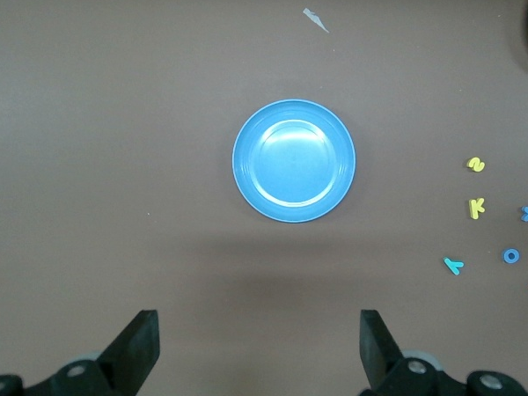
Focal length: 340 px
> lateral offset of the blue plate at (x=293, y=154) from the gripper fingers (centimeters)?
2.9 cm right to line up with the blue plate at (x=293, y=154).
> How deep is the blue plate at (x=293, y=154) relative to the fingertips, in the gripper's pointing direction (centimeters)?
Around 40.6 cm forward.
